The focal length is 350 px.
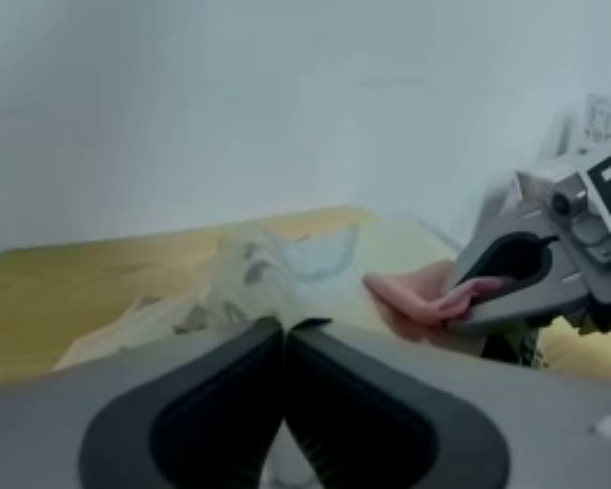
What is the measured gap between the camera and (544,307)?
0.731 feet

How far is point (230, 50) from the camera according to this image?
42.8cm

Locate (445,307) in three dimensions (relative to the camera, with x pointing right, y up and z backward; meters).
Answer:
(0.101, -0.048, -0.257)

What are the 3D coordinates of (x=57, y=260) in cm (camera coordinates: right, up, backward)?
(-31.3, -3.6, -40.0)

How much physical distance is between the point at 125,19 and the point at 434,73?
0.610 meters

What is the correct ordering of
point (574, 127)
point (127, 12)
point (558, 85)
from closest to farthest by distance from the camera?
point (127, 12) < point (558, 85) < point (574, 127)

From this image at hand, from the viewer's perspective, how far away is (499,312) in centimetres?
24.0

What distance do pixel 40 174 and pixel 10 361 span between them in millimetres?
234

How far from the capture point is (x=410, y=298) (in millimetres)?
268

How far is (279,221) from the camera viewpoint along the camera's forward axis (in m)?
0.589

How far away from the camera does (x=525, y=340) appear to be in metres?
0.285

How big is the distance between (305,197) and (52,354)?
449 millimetres

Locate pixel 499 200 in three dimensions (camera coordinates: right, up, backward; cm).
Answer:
(62.8, 11.8, -107.5)

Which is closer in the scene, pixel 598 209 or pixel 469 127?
pixel 598 209

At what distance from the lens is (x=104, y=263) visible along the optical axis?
16.34 inches

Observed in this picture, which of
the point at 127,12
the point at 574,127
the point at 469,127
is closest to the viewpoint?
the point at 127,12

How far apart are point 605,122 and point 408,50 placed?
1.114 metres

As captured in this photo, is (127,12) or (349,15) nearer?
(127,12)

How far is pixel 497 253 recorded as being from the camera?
269 millimetres

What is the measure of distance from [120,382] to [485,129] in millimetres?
1009

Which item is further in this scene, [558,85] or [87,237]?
[558,85]

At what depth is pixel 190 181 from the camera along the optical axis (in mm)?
492

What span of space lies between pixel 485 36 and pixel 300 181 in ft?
2.017
